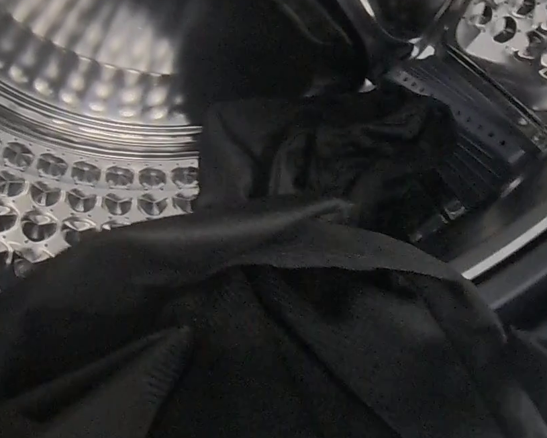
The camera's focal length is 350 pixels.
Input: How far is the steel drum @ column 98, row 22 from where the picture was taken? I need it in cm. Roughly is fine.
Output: 22 centimetres.
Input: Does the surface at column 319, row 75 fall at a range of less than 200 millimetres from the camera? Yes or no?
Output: No.
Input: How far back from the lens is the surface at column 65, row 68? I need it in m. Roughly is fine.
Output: 0.24 metres.
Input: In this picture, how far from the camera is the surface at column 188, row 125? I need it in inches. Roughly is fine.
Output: 12 inches.
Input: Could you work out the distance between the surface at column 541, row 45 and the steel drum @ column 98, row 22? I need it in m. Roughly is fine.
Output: 0.33 metres.
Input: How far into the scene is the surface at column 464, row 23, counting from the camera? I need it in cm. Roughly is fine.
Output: 24 centimetres.
